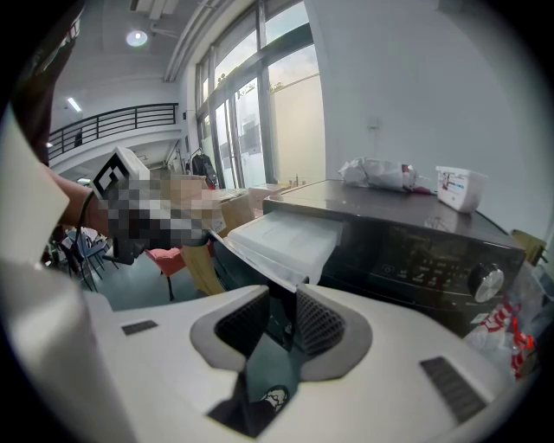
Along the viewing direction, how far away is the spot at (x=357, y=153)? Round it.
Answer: 0.84 metres
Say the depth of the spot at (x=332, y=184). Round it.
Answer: 0.47 metres
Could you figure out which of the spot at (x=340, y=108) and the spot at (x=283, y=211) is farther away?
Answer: the spot at (x=340, y=108)
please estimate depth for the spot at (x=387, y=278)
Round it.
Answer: 0.17 metres
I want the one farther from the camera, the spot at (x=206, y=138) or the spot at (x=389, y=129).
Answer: the spot at (x=206, y=138)
